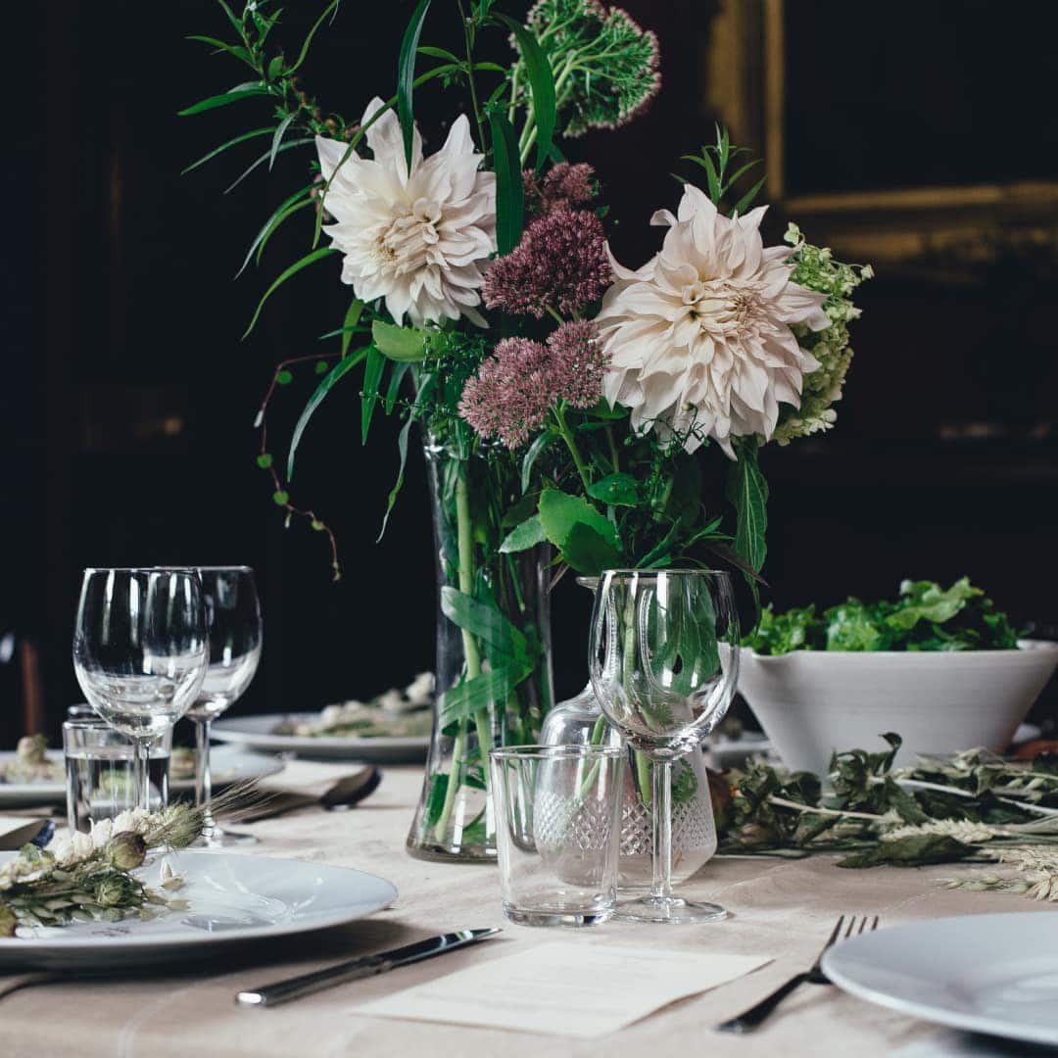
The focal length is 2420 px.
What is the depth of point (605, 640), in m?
1.256
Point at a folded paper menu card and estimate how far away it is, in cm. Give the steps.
Location: (565, 988)
Opposite edges: (356, 1010), (768, 960)
Size in the image = √((768 - 356)² + (1010 - 960)²) = 415 px
True size ≈ 18.8 cm
Distance = focal length × true size / size in the image = 2420 × 18.8 / 415 = 109.6 cm
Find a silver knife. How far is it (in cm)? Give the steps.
Location: (361, 968)
Opposite edges: (237, 1002), (498, 928)
Size in the image = √((498 - 237)² + (1002 - 928)²) = 271 px
True size ≈ 12.5 cm
Distance = focal length × true size / size in the image = 2420 × 12.5 / 271 = 111.6 cm
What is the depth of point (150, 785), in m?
1.447
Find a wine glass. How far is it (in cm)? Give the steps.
Location: (662, 690)
Opposite edges: (665, 569), (665, 922)
Size in the image = 922 - 569 = 353 px
True size ≈ 18.2 cm
Distance = focal length × true size / size in the image = 2420 × 18.2 / 353 = 124.8 cm
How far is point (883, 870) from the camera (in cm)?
140.1
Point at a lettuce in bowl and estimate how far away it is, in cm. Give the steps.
Location: (890, 623)
Opposite edges: (743, 640), (1005, 615)
Size in the image = √((1005 - 743)² + (640 - 615)²) = 263 px
True size ≈ 18.2 cm
Distance = focal length × true size / size in the image = 2420 × 18.2 / 263 = 167.5 cm
